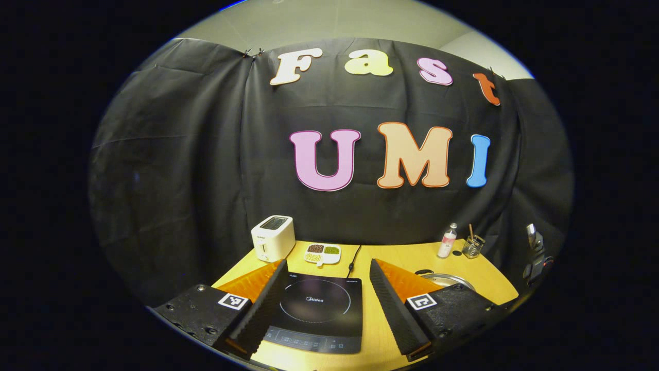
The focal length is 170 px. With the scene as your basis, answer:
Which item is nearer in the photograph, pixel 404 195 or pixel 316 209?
pixel 404 195

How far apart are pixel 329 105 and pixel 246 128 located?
442 mm

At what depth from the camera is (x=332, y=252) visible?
2.234ft

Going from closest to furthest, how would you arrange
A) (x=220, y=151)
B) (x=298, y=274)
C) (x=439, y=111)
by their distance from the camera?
1. (x=298, y=274)
2. (x=439, y=111)
3. (x=220, y=151)

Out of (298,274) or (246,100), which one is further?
(246,100)

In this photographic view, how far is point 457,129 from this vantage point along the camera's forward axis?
0.528m

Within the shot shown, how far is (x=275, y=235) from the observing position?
0.579 meters

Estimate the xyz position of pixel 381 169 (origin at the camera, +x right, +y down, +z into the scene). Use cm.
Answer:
(21.8, -9.5, 65.6)

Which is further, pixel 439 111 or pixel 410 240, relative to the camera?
pixel 410 240

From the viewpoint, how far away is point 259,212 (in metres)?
0.807

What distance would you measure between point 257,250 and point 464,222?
3.318ft

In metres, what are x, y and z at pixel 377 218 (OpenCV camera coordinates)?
(0.219, 0.152, 0.715)

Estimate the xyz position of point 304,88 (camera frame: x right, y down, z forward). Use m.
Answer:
(-0.120, -0.534, 0.628)

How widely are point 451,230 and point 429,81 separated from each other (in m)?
0.784

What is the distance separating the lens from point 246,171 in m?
0.766

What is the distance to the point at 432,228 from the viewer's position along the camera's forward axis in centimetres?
68.8

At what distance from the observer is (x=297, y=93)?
64.1 centimetres

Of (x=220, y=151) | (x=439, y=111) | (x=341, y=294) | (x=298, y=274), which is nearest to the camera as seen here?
(x=341, y=294)

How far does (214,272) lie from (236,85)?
1.168 m

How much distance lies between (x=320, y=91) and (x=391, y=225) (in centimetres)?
77.0

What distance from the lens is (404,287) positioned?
0.287 ft

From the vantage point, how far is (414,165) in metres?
0.616

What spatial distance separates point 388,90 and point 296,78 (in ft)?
1.457
